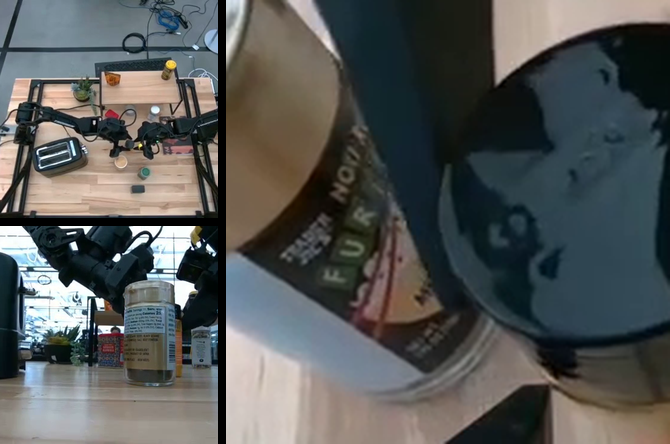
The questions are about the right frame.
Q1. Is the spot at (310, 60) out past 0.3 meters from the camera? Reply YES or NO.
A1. NO

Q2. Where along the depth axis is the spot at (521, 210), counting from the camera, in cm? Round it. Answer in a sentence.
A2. The z-distance from the camera to the spot at (521, 210) is 9 centimeters.

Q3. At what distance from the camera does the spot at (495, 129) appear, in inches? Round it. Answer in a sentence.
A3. Measured from the camera, the spot at (495, 129) is 4 inches away.

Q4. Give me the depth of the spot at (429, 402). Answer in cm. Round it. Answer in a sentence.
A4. Relative to the camera, the spot at (429, 402) sits at a depth of 21 centimeters.

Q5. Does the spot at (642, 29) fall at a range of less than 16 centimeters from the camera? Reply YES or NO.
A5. YES

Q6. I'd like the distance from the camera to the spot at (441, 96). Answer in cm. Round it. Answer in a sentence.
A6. From the lens, the spot at (441, 96) is about 11 centimeters away.

